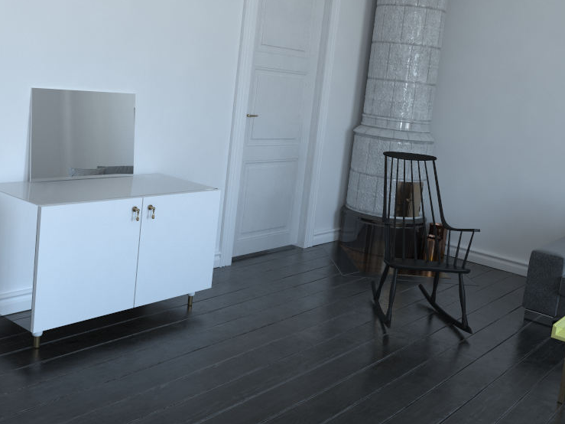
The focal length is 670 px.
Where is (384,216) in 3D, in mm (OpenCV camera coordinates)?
(678, 26, 4504)

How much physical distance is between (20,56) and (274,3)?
2.15m

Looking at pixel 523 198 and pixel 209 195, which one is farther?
pixel 523 198

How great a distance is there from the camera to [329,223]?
612cm

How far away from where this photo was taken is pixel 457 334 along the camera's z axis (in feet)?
13.8

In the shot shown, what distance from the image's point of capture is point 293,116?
5.45m

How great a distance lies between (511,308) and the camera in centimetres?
485

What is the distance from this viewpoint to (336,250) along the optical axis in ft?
19.3

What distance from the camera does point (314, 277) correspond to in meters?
5.03

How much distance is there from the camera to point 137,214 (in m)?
3.57

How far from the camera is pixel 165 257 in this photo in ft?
12.5

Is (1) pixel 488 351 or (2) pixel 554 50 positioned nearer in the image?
(1) pixel 488 351

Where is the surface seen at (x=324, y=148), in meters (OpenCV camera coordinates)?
(0.36, -0.55, 5.81)

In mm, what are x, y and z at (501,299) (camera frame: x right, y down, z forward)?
(1613, 639, 5020)

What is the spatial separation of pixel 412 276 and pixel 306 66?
1889 millimetres

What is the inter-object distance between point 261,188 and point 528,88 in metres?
2.39

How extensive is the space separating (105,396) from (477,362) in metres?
2.02

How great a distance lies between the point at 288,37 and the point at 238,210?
1.41 meters

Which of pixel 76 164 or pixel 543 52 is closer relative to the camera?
pixel 76 164

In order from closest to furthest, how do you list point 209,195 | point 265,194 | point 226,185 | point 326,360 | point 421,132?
point 326,360, point 209,195, point 226,185, point 265,194, point 421,132

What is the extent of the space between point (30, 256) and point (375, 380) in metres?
1.78

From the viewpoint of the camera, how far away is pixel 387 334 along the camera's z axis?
13.3 ft

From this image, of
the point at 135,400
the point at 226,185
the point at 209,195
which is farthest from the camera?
the point at 226,185
